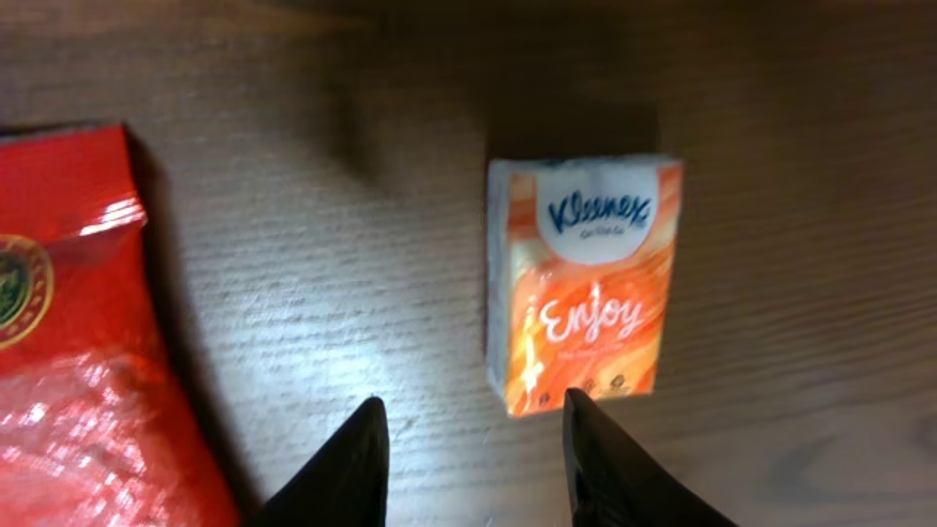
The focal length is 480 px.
how much sideways and how much vertical for the gripper to target the orange pack at 583,212
No need to be exact.
I'd say 3 centimeters to the right and 3 centimeters up.

does the gripper need to shift left to line up with the red snack bag at 106,456
yes

how far in front of the tool tip is the orange pack at 583,212, along the approach
No need to be exact.
I'd say 4 centimeters.

